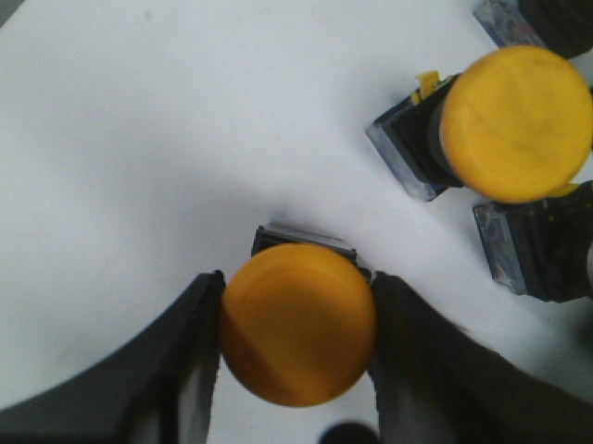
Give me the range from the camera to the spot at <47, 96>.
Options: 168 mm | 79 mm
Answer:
168 mm
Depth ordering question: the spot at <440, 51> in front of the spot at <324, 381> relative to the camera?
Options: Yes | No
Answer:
No
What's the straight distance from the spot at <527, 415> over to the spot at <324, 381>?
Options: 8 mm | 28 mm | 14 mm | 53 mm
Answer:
53 mm
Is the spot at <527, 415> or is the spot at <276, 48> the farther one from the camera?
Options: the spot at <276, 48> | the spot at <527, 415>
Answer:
the spot at <276, 48>
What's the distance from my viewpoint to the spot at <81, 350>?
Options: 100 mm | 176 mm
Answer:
176 mm
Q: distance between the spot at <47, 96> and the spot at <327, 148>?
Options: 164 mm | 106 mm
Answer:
106 mm
